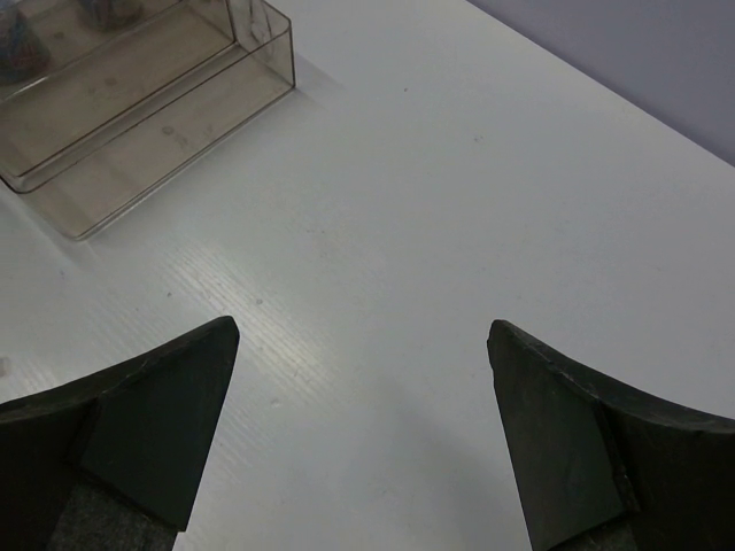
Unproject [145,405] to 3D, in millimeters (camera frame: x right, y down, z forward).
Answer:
(-48, 27, 93)

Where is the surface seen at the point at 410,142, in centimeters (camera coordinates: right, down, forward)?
(2.9, -11.1, 38.6)

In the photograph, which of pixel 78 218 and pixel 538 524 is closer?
pixel 538 524

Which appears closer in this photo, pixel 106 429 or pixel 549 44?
pixel 106 429

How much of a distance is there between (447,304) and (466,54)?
0.26 meters

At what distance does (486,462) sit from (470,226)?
0.564 feet

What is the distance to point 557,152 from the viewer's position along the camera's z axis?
1.291 feet

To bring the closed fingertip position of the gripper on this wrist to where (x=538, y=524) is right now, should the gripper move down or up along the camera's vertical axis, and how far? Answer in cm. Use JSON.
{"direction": "down", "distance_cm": 3.9}

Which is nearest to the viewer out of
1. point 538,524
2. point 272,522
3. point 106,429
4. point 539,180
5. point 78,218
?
point 106,429

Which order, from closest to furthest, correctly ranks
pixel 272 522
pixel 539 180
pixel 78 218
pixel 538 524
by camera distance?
pixel 538 524, pixel 272 522, pixel 78 218, pixel 539 180

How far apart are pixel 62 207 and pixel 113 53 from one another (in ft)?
0.61

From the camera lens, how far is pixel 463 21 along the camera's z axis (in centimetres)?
45.4

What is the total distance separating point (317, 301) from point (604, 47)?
35.5 cm

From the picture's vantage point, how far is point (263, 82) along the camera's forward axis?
0.38 m

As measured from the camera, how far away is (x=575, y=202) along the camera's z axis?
1.225ft

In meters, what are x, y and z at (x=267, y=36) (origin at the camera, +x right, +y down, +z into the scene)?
(-0.092, -0.198, 0.374)

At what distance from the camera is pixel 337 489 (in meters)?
0.27

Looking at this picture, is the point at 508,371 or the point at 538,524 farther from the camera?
the point at 508,371

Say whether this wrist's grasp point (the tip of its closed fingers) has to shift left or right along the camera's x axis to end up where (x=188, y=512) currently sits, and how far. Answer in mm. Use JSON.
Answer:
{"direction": "left", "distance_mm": 43}

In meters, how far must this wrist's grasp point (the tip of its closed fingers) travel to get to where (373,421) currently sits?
0.16

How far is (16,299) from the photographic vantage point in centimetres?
30.7

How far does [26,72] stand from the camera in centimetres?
37.5

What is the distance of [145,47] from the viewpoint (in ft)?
1.34

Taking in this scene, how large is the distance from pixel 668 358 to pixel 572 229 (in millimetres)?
118

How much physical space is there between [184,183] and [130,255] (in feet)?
0.23

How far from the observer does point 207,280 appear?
32.3cm

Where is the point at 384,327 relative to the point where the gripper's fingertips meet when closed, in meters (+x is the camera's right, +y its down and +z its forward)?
(0.010, 0.020, 0.169)
